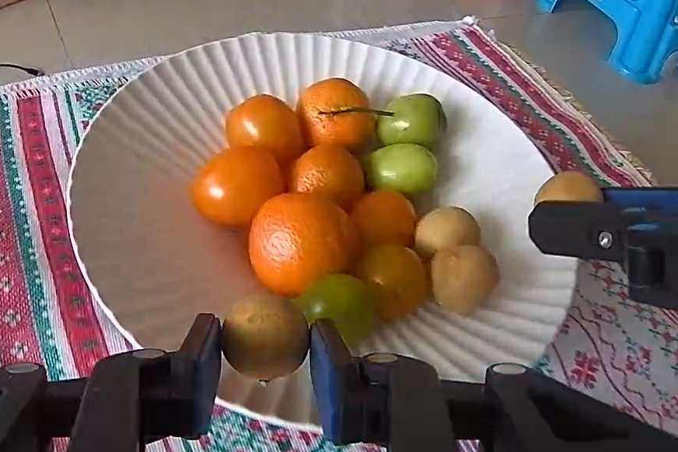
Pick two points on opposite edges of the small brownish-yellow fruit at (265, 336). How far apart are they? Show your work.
Actual size ≈ 2.2 cm
Opposite edges: (265, 296), (265, 382)
Apparent size = 382 - 296 = 86 px
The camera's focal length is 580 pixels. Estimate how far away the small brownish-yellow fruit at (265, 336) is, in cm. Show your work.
Depth = focal length * actual size / apparent size = 580 * 2.2 / 86 = 14.8 cm
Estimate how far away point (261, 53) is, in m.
0.295
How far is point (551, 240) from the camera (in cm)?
17.1
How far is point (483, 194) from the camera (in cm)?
25.8
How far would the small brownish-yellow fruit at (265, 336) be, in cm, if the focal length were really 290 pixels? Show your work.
Depth = focal length * actual size / apparent size = 290 * 2.2 / 86 = 7.4 cm
